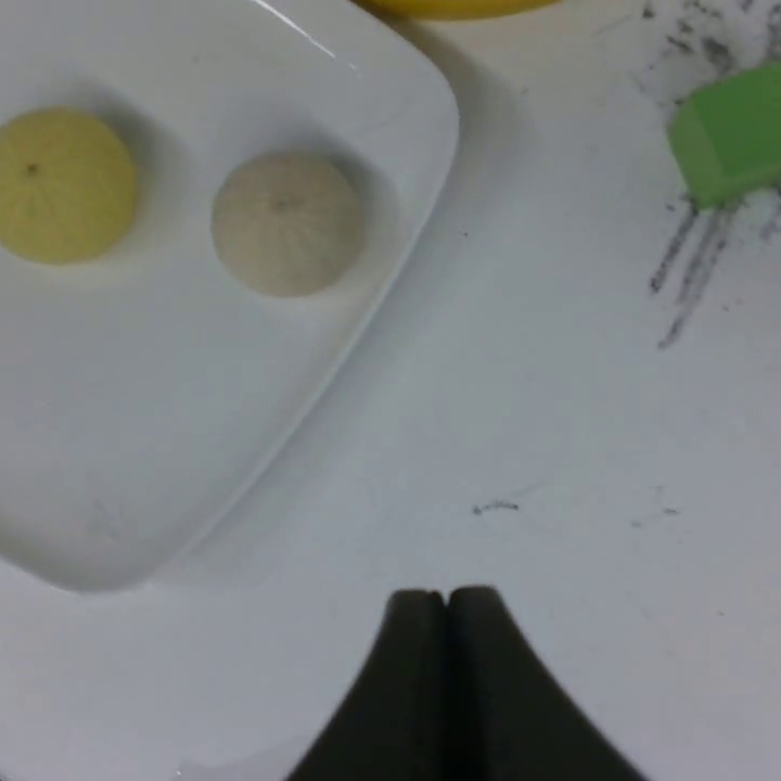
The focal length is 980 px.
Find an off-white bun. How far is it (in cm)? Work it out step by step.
Location: (286, 209)
Edge pixels: (212, 225), (362, 225)
Apparent size = 362 − 212 = 150 px
True size ≈ 5.2 cm
Depth = focal length × true size / apparent size = 980 × 5.2 / 150 = 34.0 cm
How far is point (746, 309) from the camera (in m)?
0.368
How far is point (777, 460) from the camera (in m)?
0.361
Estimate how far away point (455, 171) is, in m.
0.378
